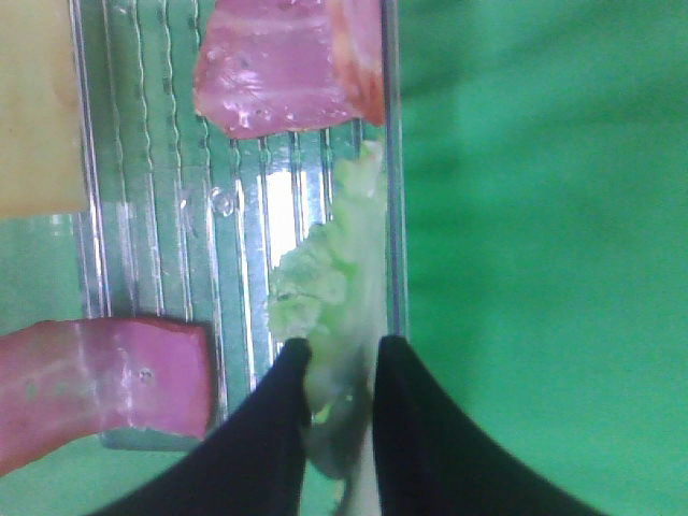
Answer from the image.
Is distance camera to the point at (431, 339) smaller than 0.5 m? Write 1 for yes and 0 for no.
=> 1
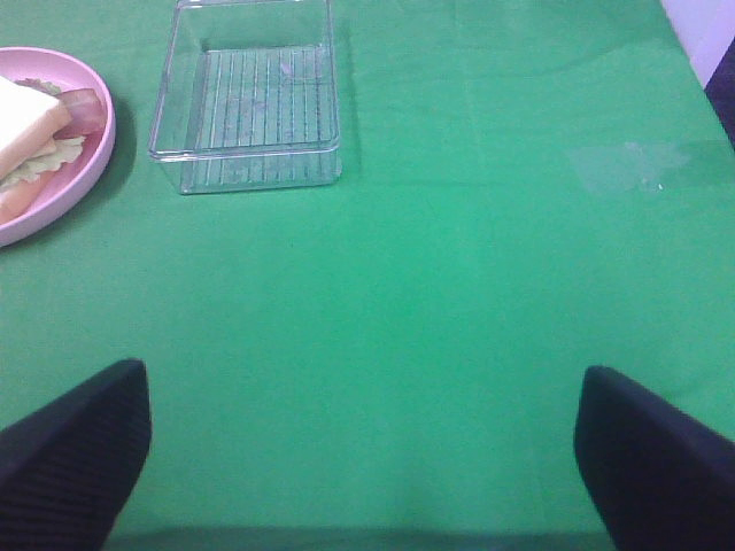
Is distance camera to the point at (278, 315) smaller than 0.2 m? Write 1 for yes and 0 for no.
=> 0
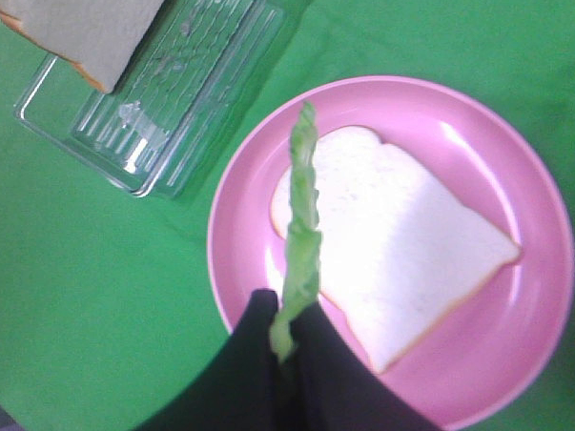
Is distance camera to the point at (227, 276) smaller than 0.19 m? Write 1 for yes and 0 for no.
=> 0
